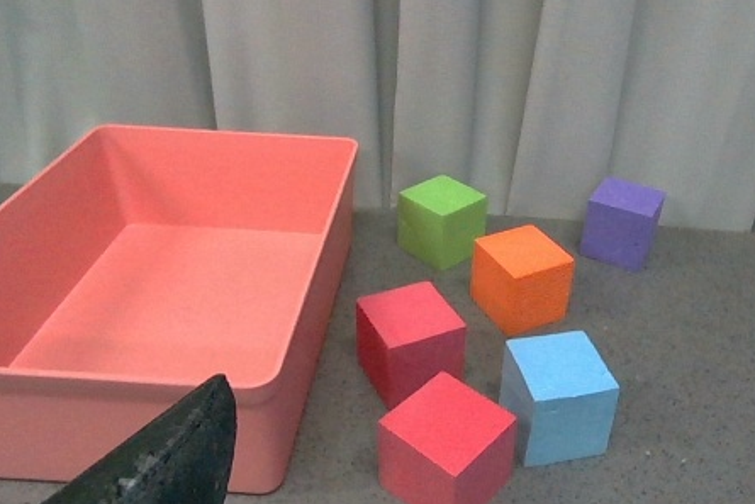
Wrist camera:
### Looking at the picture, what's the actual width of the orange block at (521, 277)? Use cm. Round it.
9 cm.

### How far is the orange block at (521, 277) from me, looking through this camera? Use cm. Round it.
53 cm.

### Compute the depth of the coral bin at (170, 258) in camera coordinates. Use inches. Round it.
24 in.

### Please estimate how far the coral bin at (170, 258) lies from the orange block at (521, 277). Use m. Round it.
0.33 m.

